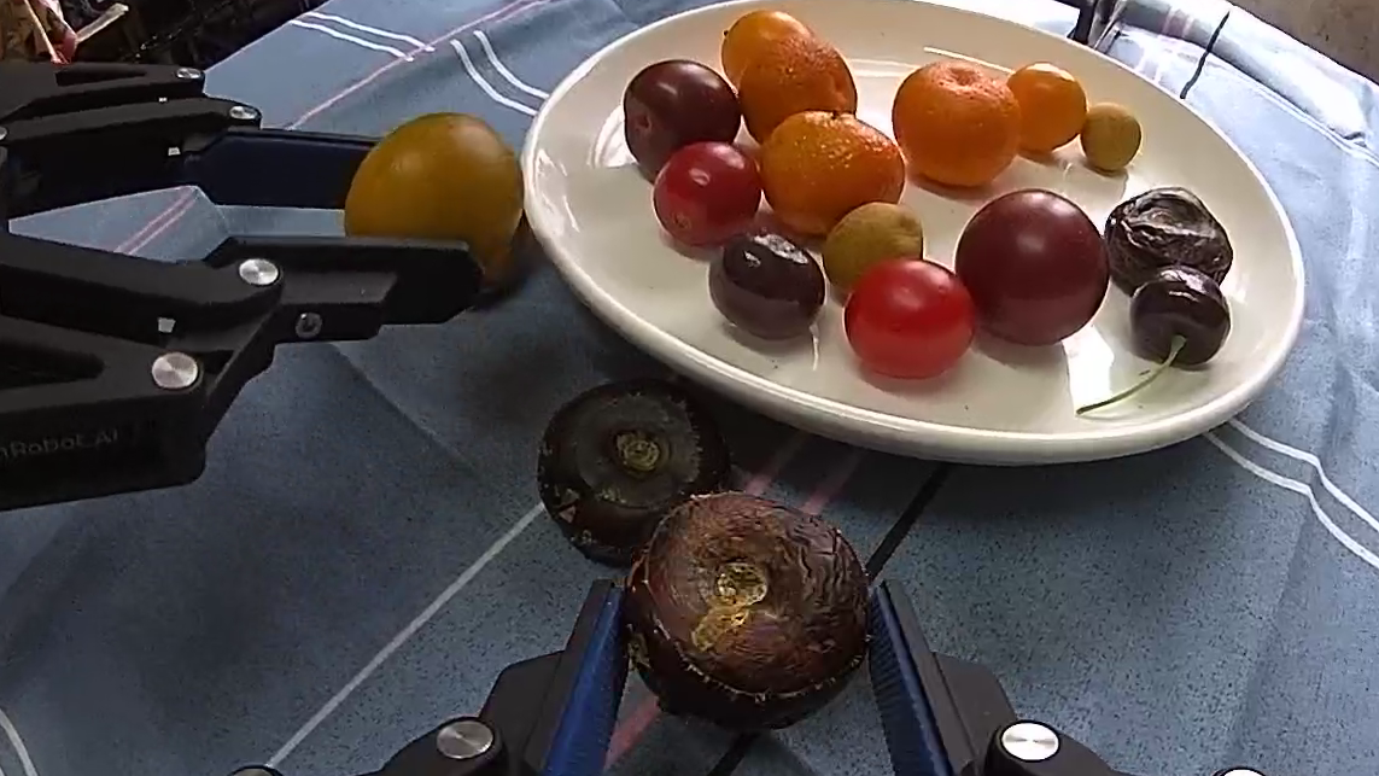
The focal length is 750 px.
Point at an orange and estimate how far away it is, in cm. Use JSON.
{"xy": [822, 165], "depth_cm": 20.1}
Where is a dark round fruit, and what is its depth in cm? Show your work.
Location: (742, 595)
Endpoints: (628, 580), (865, 647)
Size in pixels = √((865 − 628)² + (647 − 580)²) = 246 px
Physical size ≈ 3.9 cm
Depth = focal length × physical size ÷ size in pixels = 750 × 3.9 ÷ 246 = 11.9 cm
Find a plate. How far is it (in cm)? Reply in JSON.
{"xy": [1003, 404], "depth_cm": 17.9}
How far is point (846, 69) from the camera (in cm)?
23.3
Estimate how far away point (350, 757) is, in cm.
12.8
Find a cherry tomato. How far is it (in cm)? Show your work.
Location: (910, 313)
Endpoints: (845, 319), (975, 319)
Size in pixels = 975 − 845 = 130 px
Physical size ≈ 3.1 cm
Depth = focal length × physical size ÷ size in pixels = 750 × 3.1 ÷ 130 = 17.9 cm
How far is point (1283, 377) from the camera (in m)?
0.197
